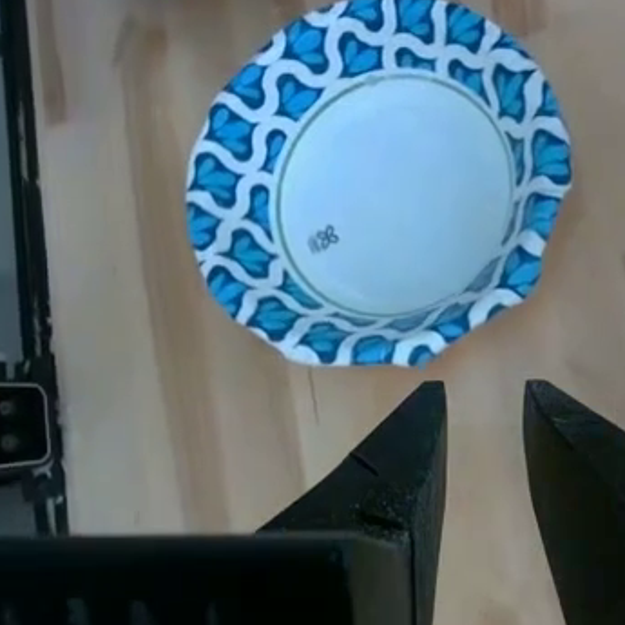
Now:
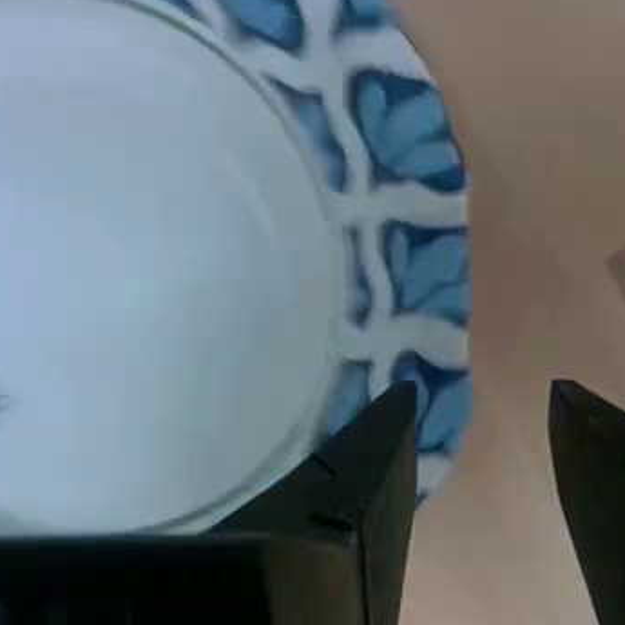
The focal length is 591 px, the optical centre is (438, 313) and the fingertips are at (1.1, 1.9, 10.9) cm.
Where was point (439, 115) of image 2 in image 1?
[565, 154]
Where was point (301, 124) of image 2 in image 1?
[513, 153]
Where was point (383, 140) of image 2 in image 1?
[539, 158]
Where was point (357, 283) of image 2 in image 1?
[510, 225]
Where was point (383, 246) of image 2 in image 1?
[525, 205]
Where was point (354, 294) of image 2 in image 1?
[506, 231]
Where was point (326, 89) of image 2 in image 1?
[525, 138]
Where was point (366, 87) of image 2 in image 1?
[539, 137]
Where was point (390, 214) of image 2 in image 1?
[532, 190]
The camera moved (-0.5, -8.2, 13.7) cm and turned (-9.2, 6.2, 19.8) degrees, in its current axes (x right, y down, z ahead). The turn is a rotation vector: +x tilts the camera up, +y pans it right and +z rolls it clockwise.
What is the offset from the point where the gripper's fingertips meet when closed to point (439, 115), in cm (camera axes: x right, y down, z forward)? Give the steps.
Same point in image 1: (565, 154)
Lens distortion: small
Without the rotation = (565, 154) rotated by (9.2, -6.2, -19.8) degrees = (426, 26)
Disparity in y = 26 - 115 = -89 px
Pixels from centre = 26 - 313 = -287 px
Depth = (focal length * move down - pixels from centre * move ahead) / disparity = (591 * (-8.2) - (-287) * 13.7) / (-89) = (-4846.2 - (-3931.9)) / (-89) = -914.3 / (-89) = 10.3 cm
Right of the camera = (x - centre x) * depth / focal length = (439 - 438) * 10.3 / 591 = 0.0 cm
Down from the camera = (y - centre y) * depth / focal length = (115 - 313) * 10.3 / 591 = -3.5 cm
Offset = (right, down, depth) - fingertips = (0.0, -3.5, 10.3) - (1.1, 1.9, 10.9) = (-1.1, -5.4, -0.6) cm
Would the fingertips close on that exact spot? no
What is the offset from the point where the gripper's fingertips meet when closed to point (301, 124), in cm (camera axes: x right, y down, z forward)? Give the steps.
Same point in image 1: (513, 153)
Lens distortion: small
Without the rotation = (513, 153) rotated by (9.2, -6.2, -19.8) degrees = (374, 42)
Disparity in y = 42 - 124 = -82 px
Pixels from centre = 42 - 313 = -271 px
Depth = (focal length * move down - pixels from centre * move ahead) / disparity = (591 * (-8.2) - (-271) * 13.7) / (-82) = (-4846.2 - (-3712.7)) / (-82) = -1133.5 / (-82) = 13.8 cm
Right of the camera = (x - centre x) * depth / focal length = (301 - 438) * 13.8 / 591 = -3.2 cm
Down from the camera = (y - centre y) * depth / focal length = (124 - 313) * 13.8 / 591 = -4.4 cm
Offset = (right, down, depth) - fingertips = (-3.2, -4.4, 13.8) - (1.1, 1.9, 10.9) = (-4.3, -6.3, 2.9) cm
Would the fingertips close on that exact spot? no
